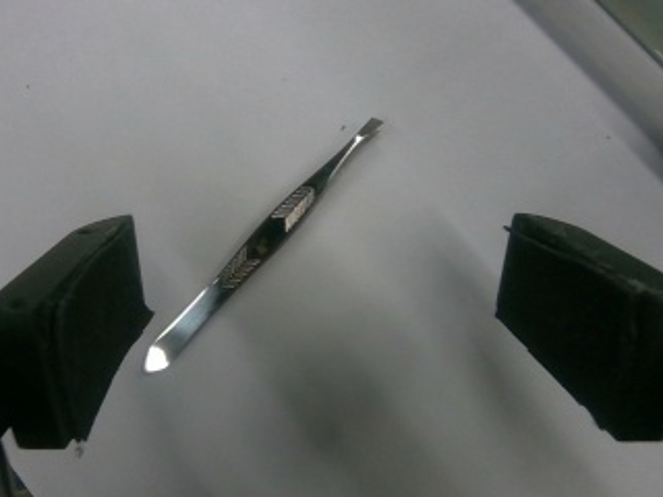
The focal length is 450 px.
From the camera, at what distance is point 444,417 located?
0.384 feet

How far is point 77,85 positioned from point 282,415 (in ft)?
0.355

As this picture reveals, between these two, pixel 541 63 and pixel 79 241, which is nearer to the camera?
pixel 79 241

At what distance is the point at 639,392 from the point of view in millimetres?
69

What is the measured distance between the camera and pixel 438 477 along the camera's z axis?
0.117 m

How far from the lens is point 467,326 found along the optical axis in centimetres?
11.8

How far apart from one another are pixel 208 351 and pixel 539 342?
3.08 inches

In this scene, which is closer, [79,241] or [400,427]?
[79,241]

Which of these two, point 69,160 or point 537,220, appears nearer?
point 537,220

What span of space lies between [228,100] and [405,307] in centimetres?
7.3

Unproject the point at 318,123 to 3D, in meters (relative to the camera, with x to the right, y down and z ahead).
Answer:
(-0.004, -0.033, 0.121)

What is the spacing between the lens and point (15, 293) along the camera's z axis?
0.205ft

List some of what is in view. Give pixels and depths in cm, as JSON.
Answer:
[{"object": "tweezers", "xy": [264, 243], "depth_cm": 11.7}]

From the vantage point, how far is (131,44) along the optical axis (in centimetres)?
12.2

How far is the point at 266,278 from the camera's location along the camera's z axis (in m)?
0.119

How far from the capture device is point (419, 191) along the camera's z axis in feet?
0.392

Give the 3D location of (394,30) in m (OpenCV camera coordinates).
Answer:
(0.017, -0.059, 0.122)

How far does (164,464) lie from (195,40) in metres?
0.117
